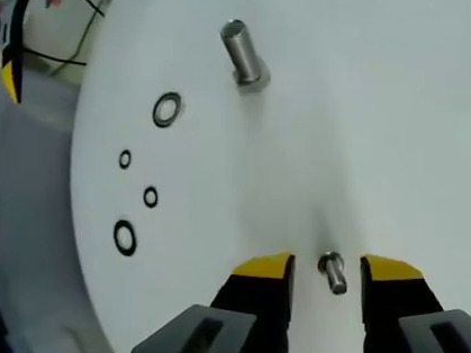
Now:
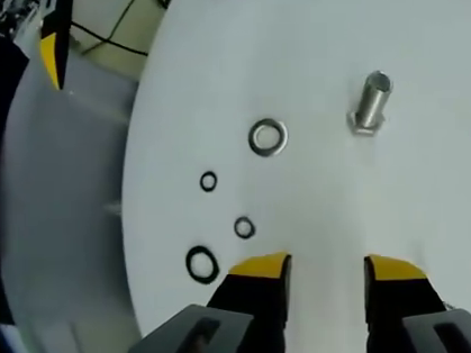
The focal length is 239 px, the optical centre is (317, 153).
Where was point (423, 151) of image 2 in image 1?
[325, 99]
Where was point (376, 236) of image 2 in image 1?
[273, 196]
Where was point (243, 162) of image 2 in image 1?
[152, 137]
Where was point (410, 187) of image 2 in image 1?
[310, 139]
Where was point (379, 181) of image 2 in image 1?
[273, 137]
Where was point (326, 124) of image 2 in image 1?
[221, 88]
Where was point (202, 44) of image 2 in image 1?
[129, 40]
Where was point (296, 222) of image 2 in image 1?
[195, 187]
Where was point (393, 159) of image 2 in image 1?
[289, 111]
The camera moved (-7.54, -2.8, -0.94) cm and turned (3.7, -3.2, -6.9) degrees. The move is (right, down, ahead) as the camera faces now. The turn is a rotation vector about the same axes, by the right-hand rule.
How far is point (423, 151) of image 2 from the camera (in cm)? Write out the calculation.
Same point in image 1: (325, 99)
Lens distortion: too large to triangulate
Estimated depth ≈ 20.4 cm
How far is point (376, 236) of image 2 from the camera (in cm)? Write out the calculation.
Same point in image 1: (273, 196)
Lens distortion: too large to triangulate
Estimated depth ≈ 18.3 cm
